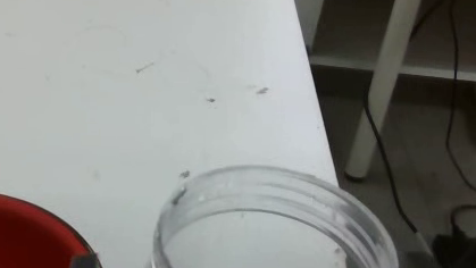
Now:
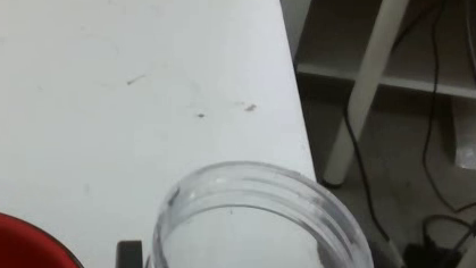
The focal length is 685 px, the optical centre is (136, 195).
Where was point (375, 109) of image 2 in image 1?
[396, 100]
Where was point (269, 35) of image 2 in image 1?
[280, 19]
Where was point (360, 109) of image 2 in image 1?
[381, 100]
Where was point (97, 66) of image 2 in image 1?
[105, 56]
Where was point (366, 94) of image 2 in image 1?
[386, 85]
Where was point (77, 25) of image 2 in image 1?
[85, 17]
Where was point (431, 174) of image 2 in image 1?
[456, 164]
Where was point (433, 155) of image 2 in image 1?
[458, 144]
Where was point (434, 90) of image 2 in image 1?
[455, 77]
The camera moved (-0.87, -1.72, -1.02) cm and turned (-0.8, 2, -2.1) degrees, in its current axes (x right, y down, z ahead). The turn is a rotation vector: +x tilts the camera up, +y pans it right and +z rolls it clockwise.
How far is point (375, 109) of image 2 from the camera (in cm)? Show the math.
Same point in image 1: (396, 100)
Lens distortion: small
Without the rotation = (396, 100) rotated by (0.8, -2, 2.1) degrees = (373, 101)
Parallax in y = 101 − 109 = -8 px, too small to triangulate
Estimated depth ≈ 158.6 cm
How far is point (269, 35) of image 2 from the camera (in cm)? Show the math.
Same point in image 1: (280, 19)
Lens distortion: small
Without the rotation = (280, 19) rotated by (0.8, -2, 2.1) degrees = (262, 15)
Parallax in y = 15 − 35 = -20 px
Pixels from centre = 15 − 195 = -180 px
Depth = (focal length × move down − pixels from centre × move ahead) ÷ parallax = (685 × (-1.72) − (-180) × (-1.02)) ÷ (-20) = (-1178.2 − 183.6) ÷ (-20) = -1361.8 ÷ (-20) = 68.1 cm
